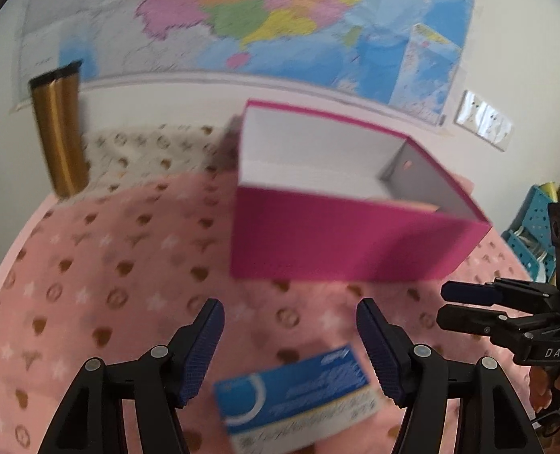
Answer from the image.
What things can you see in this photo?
There is a large pink and white box, a small blue and white carton, a copper-coloured cylinder, a map on the wall, a patterned tablecloth and black gripper parts.
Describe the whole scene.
A table with a pink patterned cloth stands against a wall that has a colourful map on it. A large pink and white box sits on the table, with a copper-coloured cylinder to its left and a blue and white carton in front of it. Two dark gripper fingers reach in from the bottom, and more black mechanical parts show at the right edge.
Straight-line distance, the magenta box at 341,241 to the spot at 119,247? I need it in cm. A rough figure will do. Leave out the unit.
23
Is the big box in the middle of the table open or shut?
Open at the top
Has the blue carton at 295,397 got more than 20 centimeters of space between it and the camera? Reply YES or NO.
NO
Could you work out the distance between the spot at 479,165 and the blue carton at 295,397? I need it in cm. A rough figure will do. Leave out the unit.
68
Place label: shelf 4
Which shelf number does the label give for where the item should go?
Shelf 4
